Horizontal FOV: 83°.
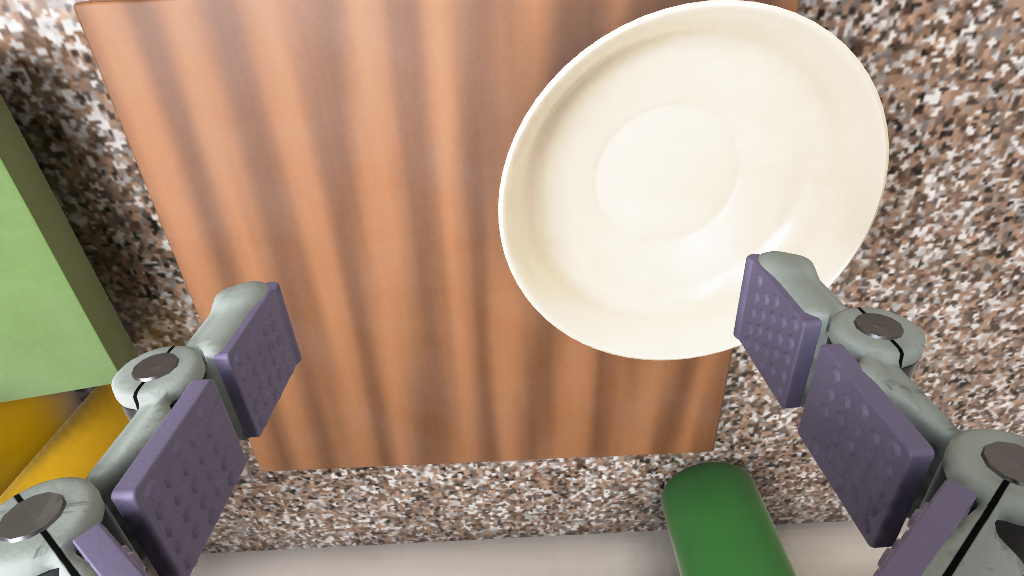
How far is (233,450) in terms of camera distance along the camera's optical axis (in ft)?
0.365

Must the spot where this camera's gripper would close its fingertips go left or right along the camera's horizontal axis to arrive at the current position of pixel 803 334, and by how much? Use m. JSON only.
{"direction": "right", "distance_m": 0.055}

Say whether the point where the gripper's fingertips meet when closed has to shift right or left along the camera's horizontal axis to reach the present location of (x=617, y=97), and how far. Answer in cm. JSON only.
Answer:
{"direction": "right", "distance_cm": 5.1}

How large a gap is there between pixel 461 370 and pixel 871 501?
31.3 cm

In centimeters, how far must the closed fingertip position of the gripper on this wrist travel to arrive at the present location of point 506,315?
22.8

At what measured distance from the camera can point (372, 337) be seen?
37.5cm

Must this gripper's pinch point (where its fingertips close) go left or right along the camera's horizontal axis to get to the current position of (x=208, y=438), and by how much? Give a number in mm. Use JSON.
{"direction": "left", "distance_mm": 54}

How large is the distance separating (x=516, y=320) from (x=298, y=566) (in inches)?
12.31

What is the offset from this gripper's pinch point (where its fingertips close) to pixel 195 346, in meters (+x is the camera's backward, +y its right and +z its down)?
(0.026, -0.062, 0.007)

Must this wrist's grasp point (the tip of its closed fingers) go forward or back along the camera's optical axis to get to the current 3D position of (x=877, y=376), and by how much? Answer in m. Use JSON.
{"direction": "back", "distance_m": 0.045}

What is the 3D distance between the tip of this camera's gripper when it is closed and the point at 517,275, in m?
0.153

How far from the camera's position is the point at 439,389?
1.309 ft

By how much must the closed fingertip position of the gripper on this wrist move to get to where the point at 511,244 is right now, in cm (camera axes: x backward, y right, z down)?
(-14.6, -0.1, -2.5)

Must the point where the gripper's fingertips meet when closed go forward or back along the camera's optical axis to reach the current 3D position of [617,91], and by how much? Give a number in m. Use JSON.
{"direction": "forward", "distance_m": 0.142}

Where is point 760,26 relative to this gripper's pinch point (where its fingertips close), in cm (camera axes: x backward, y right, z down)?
(-10.4, 10.3, -11.3)

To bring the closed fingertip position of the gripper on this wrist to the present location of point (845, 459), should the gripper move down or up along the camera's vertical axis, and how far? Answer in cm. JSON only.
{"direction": "down", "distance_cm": 2.5}

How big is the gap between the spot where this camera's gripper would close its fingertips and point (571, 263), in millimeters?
191

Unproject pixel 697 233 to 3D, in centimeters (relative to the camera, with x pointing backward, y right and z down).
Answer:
(-33.0, 10.5, -3.1)

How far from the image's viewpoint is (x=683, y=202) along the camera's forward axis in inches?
12.62

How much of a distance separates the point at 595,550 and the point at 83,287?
0.415 metres
